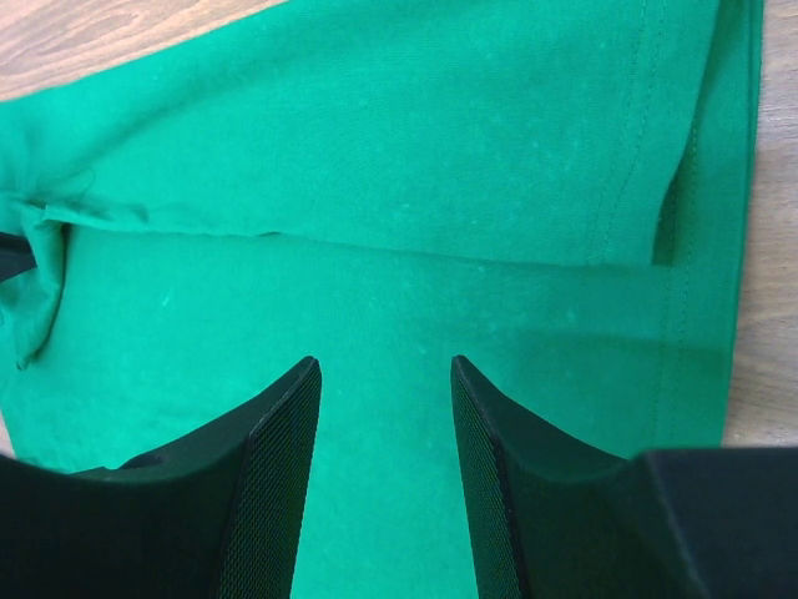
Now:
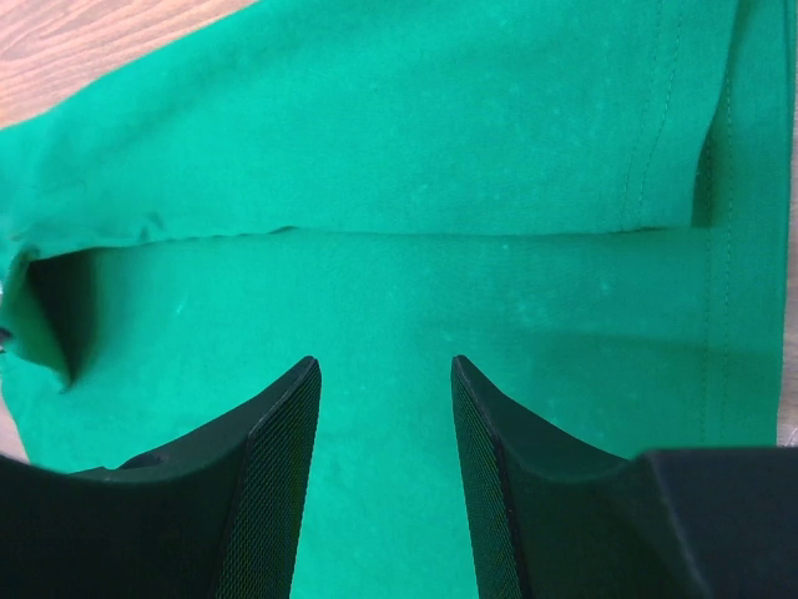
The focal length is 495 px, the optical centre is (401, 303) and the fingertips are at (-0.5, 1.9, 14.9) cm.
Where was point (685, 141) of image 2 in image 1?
[650, 187]
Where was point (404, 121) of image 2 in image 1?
[391, 140]
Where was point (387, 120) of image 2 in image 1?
[374, 137]
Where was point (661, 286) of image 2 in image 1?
[623, 319]
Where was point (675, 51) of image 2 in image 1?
[647, 100]
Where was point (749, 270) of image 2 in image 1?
[705, 309]
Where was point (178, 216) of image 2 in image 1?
[166, 211]
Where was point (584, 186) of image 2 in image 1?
[556, 219]
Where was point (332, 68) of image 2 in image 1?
[323, 81]
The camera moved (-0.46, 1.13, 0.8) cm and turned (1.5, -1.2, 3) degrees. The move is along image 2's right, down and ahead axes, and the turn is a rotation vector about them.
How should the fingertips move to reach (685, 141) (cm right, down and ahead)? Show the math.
In image 1: (650, 187)
Lens distortion: small
Corrected for the turn = (650, 187) rotated by (-1.5, 1.2, -3) degrees = (655, 186)
Shift in y = 186 − 141 = 45 px
Pixels from centre = 186 − 303 = -117 px
Depth = (focal length × move down − pixels from centre × move ahead) / shift = (495 × 1.13 − (-117) × 0.8) / 45 = (559.35 − (-93.6)) / 45 = 652.95 / 45 = 14.5 cm
Right of the camera = (x − centre x) × depth / focal length = (685 − 401) × 14.5 / 495 = 8.3 cm
Down from the camera = (y − centre y) × depth / focal length = (141 − 303) × 14.5 / 495 = -4.7 cm
From the fingertips = (right, down, depth) − fingertips = (8.3, -4.7, 14.5) − (-0.5, 1.9, 14.9) = (8.8, -6.6, -0.4) cm
If I closed now, would that point be between the fingertips? no
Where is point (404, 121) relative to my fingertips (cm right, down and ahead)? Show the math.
In image 1: (391, 140)
Lens distortion: small
Corrected for the turn = (391, 140) rotated by (-1.5, 1.2, -3) degrees = (393, 155)
Shift in y = 155 − 121 = 34 px
Pixels from centre = 155 − 303 = -148 px
Depth = (focal length × move down − pixels from centre × move ahead) / shift = (495 × 1.13 − (-148) × 0.8) / 34 = (559.35 − (-118.4)) / 34 = 677.75 / 34 = 19.9 cm
Right of the camera = (x − centre x) × depth / focal length = (404 − 401) × 19.9 / 495 = 0.1 cm
Down from the camera = (y − centre y) × depth / focal length = (121 − 303) × 19.9 / 495 = -7.3 cm
From the fingertips = (right, down, depth) − fingertips = (0.1, -7.3, 19.9) − (-0.5, 1.9, 14.9) = (0.6, -9.2, 5.0) cm
If I closed now, would that point be between the fingertips? no
